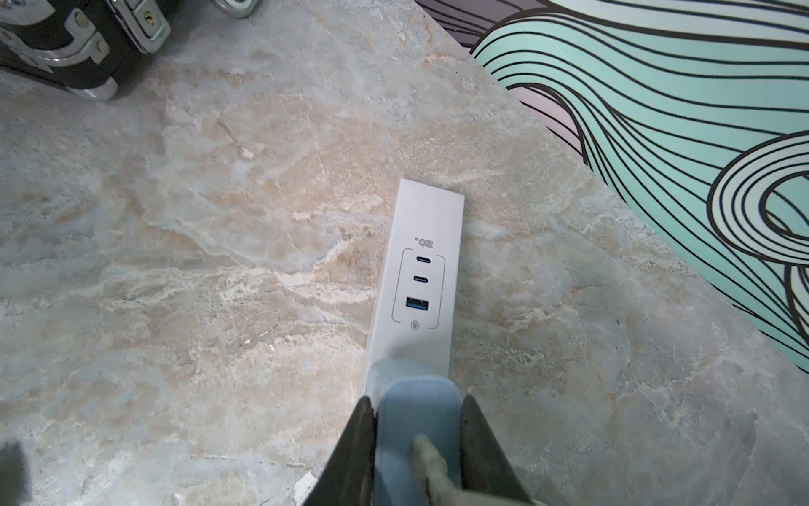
How far does the white power strip near (414, 306) lie from the point of view of this shot? Use centimetres. Digits only.

16.2

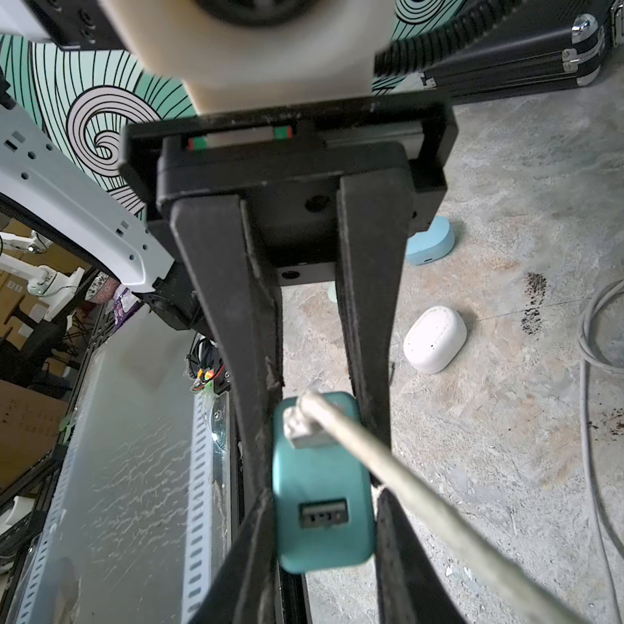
How far does the teal charger block near (326, 523) lie from the point of view of this shot? Use centimetres. Digits only.

8.3

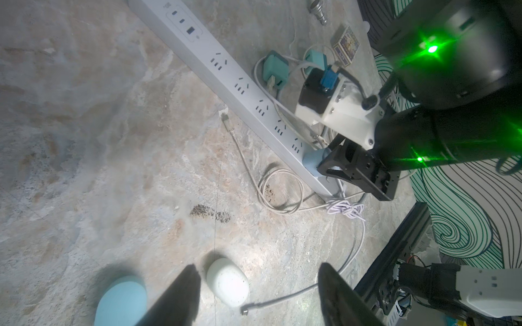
How far does the power strip near (169, 18) lie from the point of view of this shot? Use centimetres. Digits only.

23.2

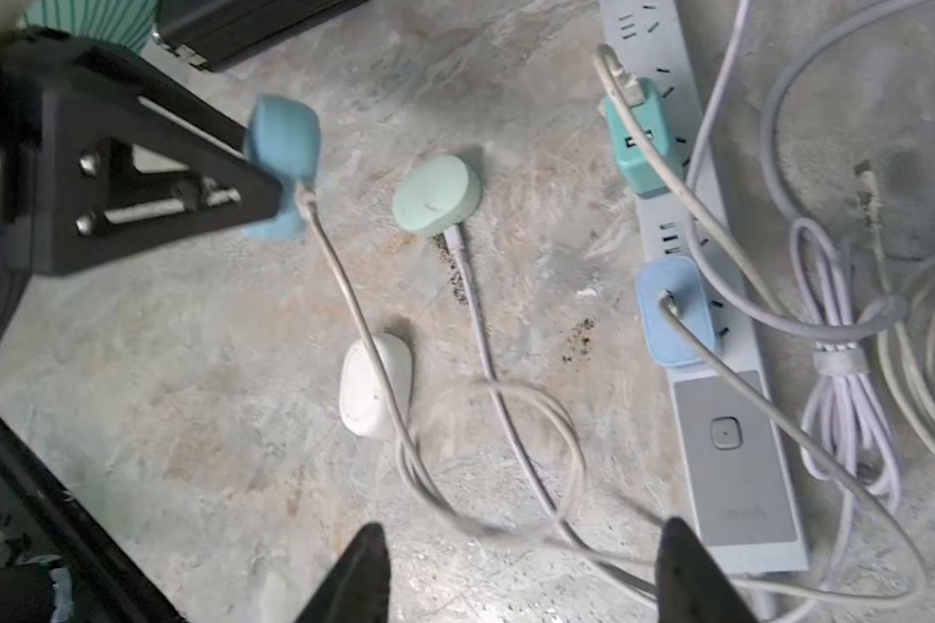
How far does the power strip near (744, 504) lie from the point of view of this shot? Use centimetres. Digits only.

24.6

